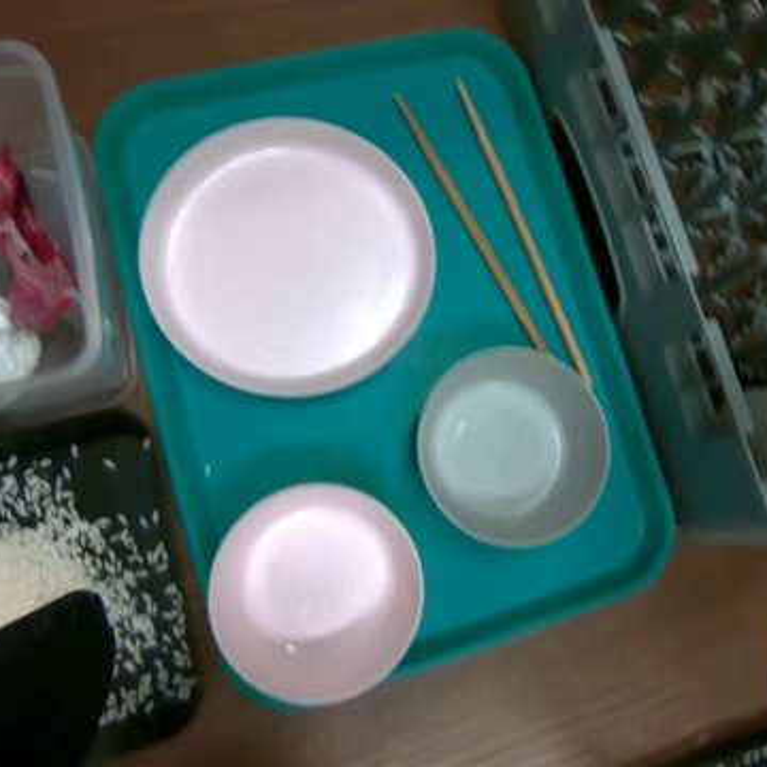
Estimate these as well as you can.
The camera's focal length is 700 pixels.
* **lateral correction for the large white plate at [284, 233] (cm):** 10.7 left
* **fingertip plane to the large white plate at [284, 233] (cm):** 38.5
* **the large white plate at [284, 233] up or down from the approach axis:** down
